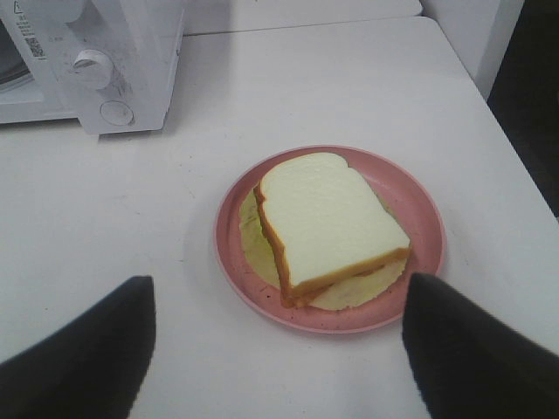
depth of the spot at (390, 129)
52.3 centimetres

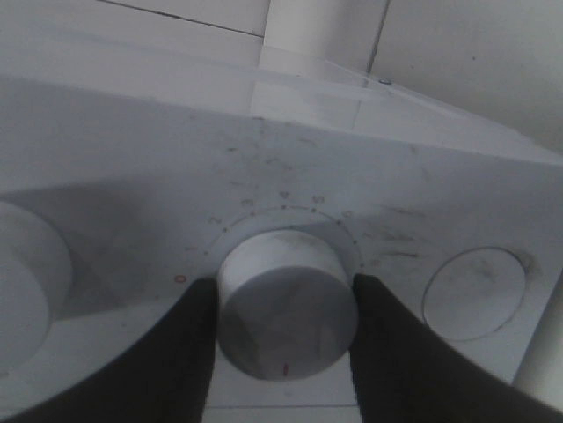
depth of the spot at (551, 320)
16.6 centimetres

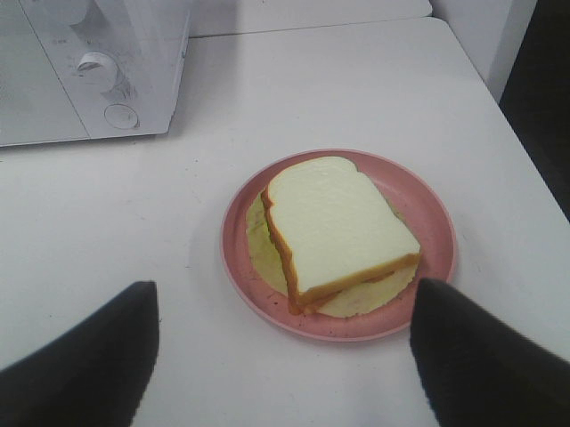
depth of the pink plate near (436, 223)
41.2 centimetres

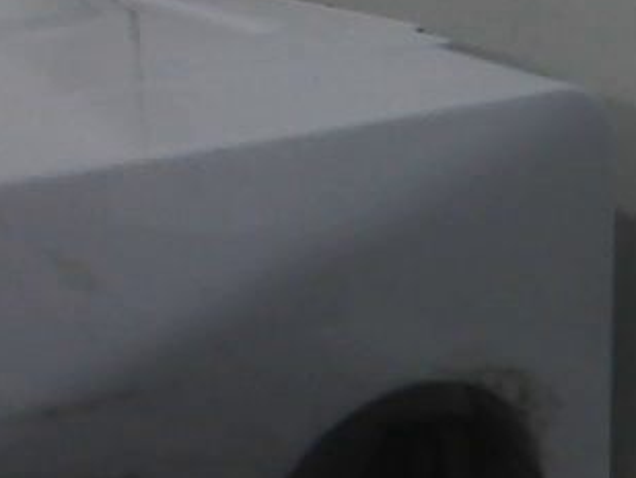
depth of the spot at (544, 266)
10.5 centimetres

